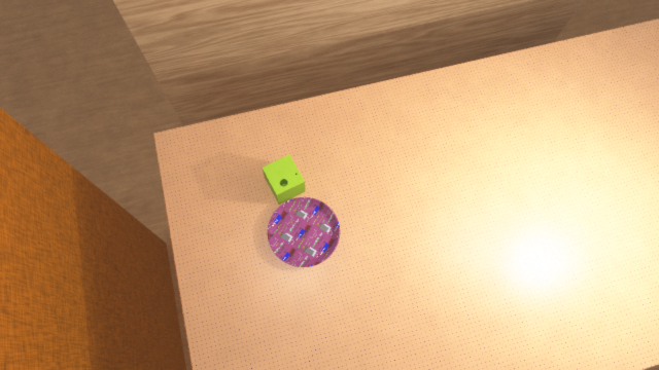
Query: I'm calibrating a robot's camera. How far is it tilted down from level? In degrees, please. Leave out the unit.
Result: 69
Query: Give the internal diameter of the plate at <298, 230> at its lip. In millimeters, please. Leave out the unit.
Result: 156
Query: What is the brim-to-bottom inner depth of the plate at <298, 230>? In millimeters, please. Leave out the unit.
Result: 11
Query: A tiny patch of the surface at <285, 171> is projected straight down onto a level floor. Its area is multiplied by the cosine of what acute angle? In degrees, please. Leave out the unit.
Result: 0
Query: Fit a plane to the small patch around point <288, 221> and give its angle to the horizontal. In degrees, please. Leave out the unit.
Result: 0
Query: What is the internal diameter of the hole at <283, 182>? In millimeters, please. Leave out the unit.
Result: 18
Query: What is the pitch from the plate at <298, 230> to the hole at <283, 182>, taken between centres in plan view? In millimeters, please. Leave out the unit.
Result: 106
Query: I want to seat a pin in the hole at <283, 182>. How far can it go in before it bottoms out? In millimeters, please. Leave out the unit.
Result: 29
